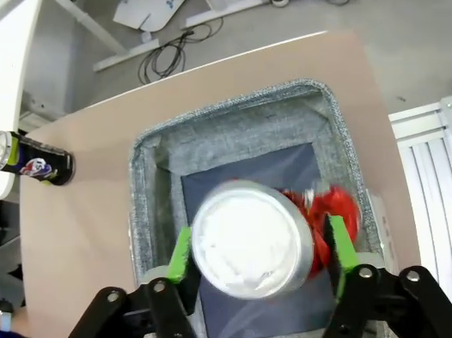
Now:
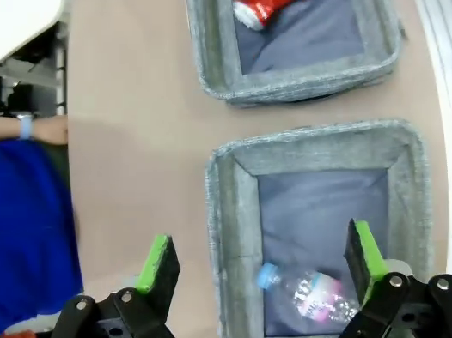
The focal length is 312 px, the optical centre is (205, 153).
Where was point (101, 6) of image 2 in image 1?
[49, 205]
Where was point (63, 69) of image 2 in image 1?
hidden
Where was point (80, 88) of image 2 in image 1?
[35, 296]
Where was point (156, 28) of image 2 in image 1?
[109, 257]
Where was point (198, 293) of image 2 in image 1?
out of view
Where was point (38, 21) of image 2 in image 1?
out of view
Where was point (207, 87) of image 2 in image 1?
out of view
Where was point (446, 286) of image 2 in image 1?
on the gripper
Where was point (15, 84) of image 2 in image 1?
out of view
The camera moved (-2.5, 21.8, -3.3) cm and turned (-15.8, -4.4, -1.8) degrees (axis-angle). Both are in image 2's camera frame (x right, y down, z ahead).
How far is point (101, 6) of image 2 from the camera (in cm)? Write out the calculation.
In image 1: (49, 205)
Lens distortion: too large to triangulate
Estimated depth ≈ 50.8 cm
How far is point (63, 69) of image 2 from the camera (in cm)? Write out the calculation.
In image 1: hidden, so can't triangulate
Estimated depth ≈ 169.5 cm
